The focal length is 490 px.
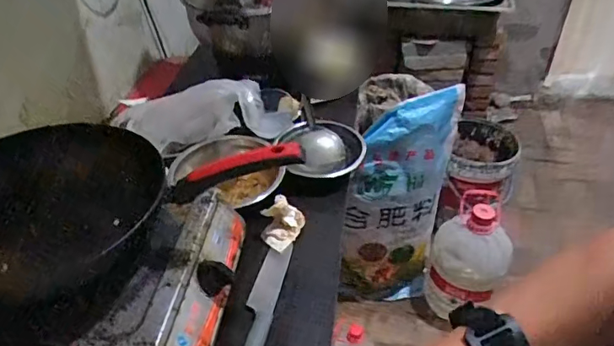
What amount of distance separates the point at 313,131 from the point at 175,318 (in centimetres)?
49.3

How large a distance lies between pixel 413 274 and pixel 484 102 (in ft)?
3.37

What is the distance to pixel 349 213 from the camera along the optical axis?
4.387 ft

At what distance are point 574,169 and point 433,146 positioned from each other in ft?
3.74

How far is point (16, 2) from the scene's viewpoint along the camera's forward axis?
0.99 meters

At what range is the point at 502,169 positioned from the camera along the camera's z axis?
1.61 metres

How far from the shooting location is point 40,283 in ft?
2.15

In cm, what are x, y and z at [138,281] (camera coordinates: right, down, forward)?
(-22.8, 14.7, 66.3)

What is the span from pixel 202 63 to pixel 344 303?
0.85 metres

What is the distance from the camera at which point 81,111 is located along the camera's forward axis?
3.642 feet

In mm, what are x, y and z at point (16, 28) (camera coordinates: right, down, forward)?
(-595, -296, 1003)

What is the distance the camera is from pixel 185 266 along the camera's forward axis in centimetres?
67.8

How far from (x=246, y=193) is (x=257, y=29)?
425 millimetres

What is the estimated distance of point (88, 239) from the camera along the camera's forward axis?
685mm

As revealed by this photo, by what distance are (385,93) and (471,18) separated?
2.499 feet

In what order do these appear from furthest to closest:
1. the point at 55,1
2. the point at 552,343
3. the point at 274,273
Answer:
the point at 55,1
the point at 274,273
the point at 552,343

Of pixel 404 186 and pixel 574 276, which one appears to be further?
pixel 404 186

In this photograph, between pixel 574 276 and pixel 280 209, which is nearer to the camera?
pixel 574 276

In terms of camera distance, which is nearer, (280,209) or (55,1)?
(280,209)

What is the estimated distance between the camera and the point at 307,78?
137.1 centimetres

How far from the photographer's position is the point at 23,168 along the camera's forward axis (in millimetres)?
684

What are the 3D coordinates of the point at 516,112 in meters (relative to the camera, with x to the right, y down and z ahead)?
(1.076, -0.310, 2.512)

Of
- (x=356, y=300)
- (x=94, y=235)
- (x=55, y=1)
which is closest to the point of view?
(x=94, y=235)
